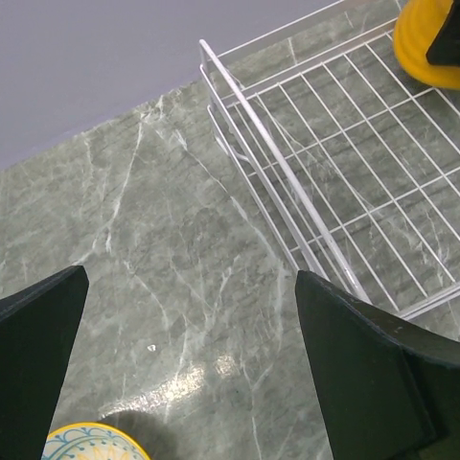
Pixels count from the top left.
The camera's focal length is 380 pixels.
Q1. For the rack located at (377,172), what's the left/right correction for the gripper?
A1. right by 18.4 cm

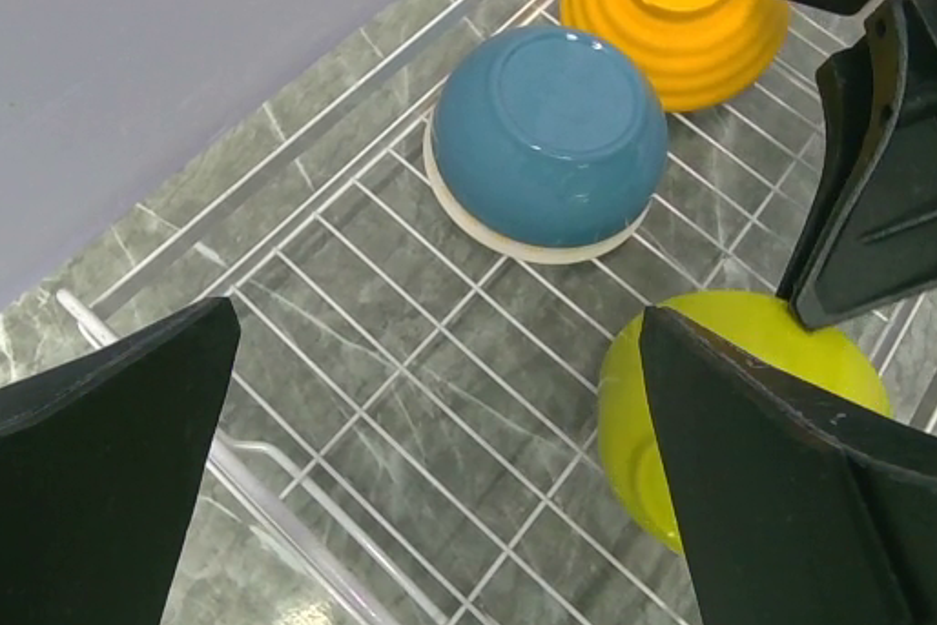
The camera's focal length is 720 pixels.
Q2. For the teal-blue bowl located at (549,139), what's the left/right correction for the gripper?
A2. right by 4.1 cm

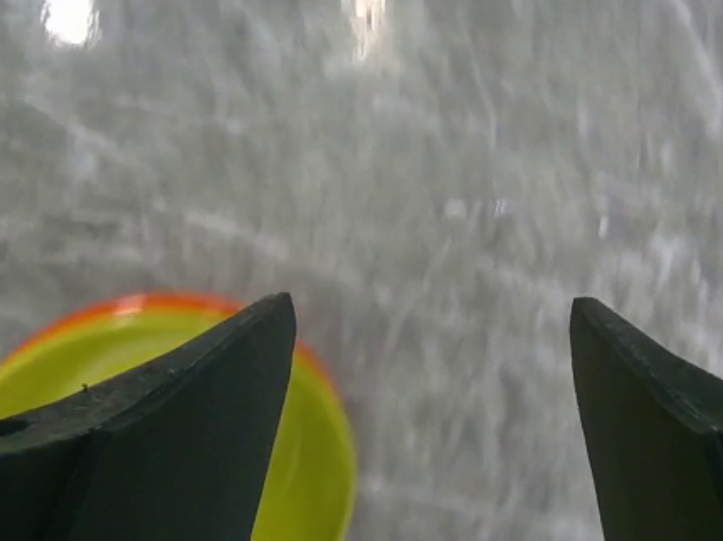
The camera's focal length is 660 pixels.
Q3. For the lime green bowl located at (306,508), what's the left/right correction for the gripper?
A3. left by 4.4 cm

